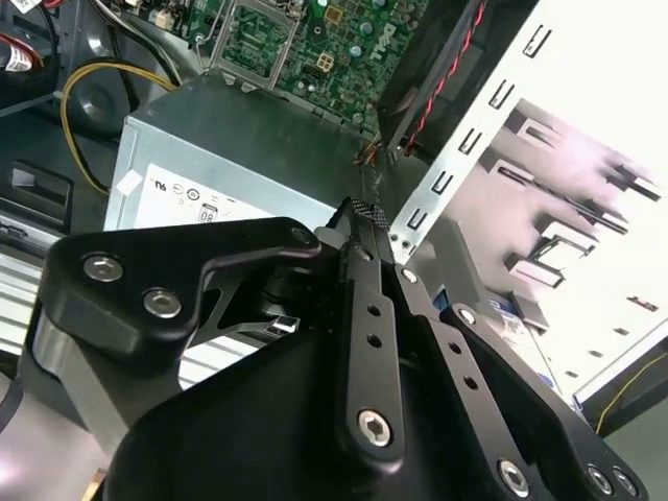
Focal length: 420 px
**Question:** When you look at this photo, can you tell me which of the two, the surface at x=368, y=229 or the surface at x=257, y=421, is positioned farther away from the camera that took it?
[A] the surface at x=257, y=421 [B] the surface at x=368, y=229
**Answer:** B

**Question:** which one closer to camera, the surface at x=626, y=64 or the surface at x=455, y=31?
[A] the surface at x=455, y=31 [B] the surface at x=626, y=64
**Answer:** A

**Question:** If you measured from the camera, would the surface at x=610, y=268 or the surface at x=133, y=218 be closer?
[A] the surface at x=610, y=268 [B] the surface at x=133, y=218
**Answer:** B

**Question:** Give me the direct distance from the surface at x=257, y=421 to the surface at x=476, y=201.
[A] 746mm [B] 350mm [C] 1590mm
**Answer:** B

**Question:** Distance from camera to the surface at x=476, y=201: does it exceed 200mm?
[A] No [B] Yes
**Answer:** B

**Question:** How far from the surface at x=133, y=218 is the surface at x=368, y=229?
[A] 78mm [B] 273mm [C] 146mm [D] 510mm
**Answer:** C

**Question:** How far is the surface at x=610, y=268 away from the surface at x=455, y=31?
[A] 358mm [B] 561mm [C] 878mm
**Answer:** A

